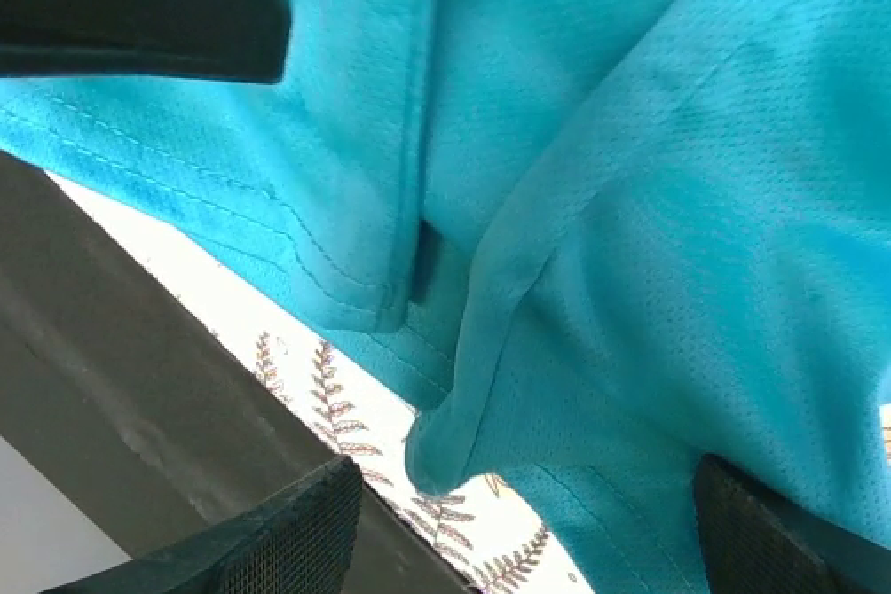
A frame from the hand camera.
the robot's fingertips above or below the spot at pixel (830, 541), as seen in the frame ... above
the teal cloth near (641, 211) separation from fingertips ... 64mm
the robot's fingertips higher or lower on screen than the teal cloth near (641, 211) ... lower
